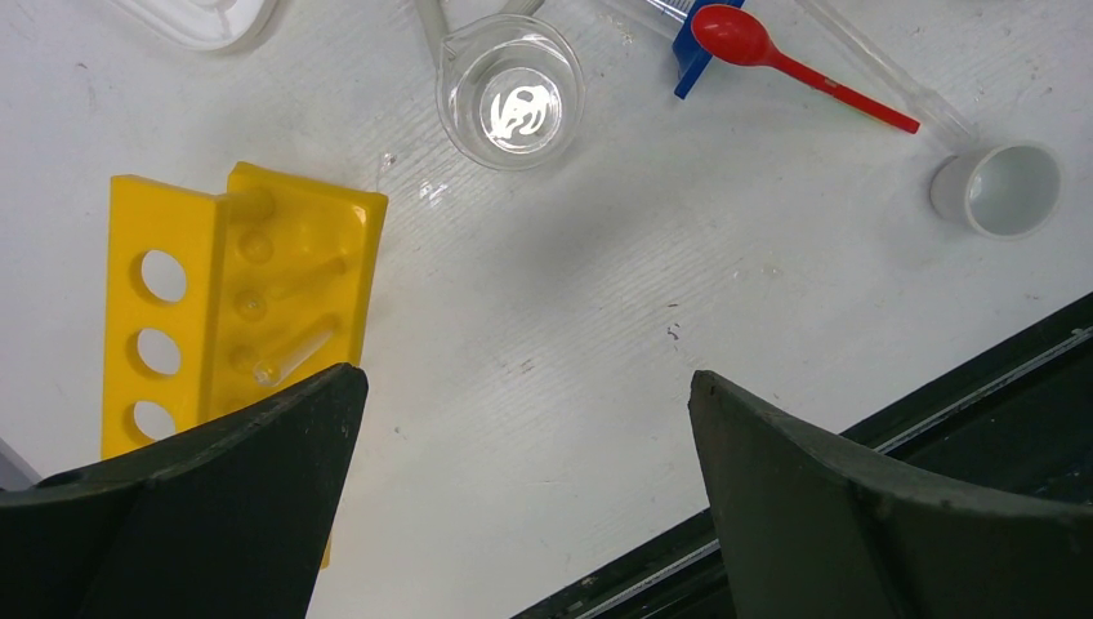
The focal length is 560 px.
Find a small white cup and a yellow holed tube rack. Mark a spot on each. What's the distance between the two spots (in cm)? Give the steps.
Small white cup: pixel (995, 187), depth ≈ 27.2 cm
Yellow holed tube rack: pixel (271, 244), depth ≈ 28.4 cm
Gap across the image ≈ 36.4 cm
Depth gap = 28.4 - 27.2 = 1.2 cm
Distance = sqrt(gap across the image^2 + depth gap^2) = sqrt(36.4^2 + 1.2^2) = 36.4 cm
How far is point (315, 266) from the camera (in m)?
0.287
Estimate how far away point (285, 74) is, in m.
0.275
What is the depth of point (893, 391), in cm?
31.8
